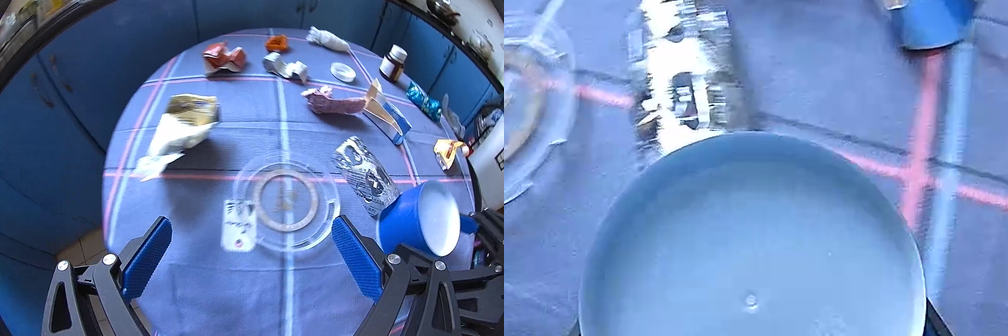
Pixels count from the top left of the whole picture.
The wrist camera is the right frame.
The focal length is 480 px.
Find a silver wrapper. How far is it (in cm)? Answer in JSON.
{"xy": [685, 70], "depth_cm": 14.7}
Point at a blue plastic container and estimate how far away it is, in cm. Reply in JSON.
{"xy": [751, 300], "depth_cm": 9.1}
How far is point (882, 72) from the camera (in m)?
0.170
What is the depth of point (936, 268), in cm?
14.2
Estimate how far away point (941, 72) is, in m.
0.169
